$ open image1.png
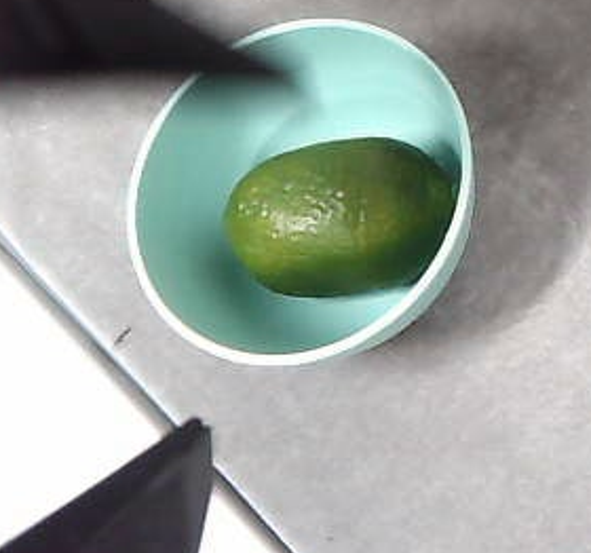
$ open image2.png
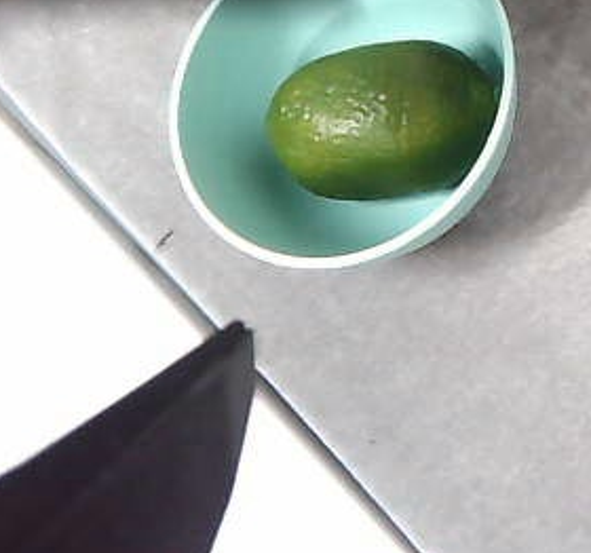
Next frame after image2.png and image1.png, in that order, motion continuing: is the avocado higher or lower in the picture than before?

lower

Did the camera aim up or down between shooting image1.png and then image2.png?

down

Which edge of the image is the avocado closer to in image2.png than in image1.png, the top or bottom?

top

